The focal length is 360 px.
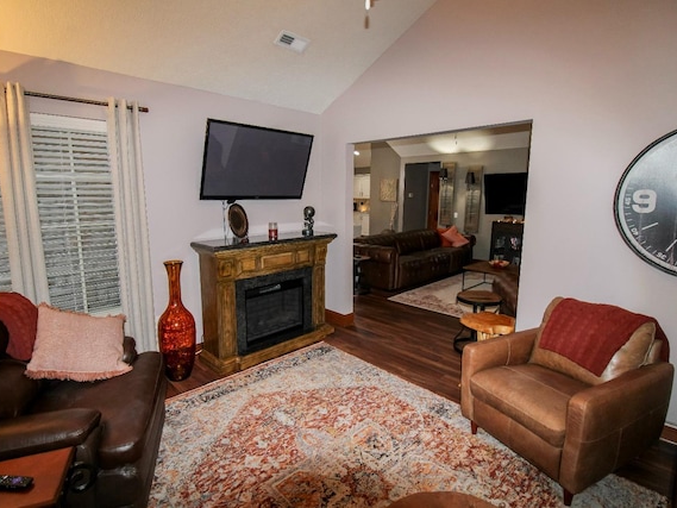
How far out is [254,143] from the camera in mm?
3435

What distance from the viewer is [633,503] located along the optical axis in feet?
6.30

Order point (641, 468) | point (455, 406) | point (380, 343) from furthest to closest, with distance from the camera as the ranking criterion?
point (380, 343) → point (455, 406) → point (641, 468)

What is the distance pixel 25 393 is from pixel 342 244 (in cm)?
318

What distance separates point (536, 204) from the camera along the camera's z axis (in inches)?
112

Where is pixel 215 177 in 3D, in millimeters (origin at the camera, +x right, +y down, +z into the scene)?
(-1147, -710, 3326)

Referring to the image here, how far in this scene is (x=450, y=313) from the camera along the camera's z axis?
486 centimetres

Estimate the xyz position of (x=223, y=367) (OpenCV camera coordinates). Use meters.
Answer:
(-1.02, 1.00, 3.16)

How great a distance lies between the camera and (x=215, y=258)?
3.05 m

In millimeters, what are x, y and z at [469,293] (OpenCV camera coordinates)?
(1400, 421, 3949)

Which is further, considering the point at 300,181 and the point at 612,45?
the point at 300,181

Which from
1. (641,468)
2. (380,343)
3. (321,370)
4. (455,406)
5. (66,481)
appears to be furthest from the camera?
(380,343)

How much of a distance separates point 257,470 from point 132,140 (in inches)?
103

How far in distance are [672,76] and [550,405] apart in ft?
6.83

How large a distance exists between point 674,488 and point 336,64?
3.96m

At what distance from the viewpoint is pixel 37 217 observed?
2.50 m

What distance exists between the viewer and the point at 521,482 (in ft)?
6.72

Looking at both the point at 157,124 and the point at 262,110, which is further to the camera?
the point at 262,110

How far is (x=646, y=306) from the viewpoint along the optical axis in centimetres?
247

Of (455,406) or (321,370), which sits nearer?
(455,406)

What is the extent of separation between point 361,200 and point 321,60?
8.36 m

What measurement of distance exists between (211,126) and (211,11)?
33.0 inches

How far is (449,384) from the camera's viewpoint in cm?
307
